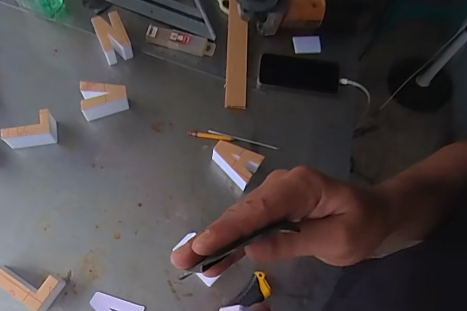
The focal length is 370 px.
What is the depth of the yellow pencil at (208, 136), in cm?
69.4
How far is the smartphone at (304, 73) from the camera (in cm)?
73.8
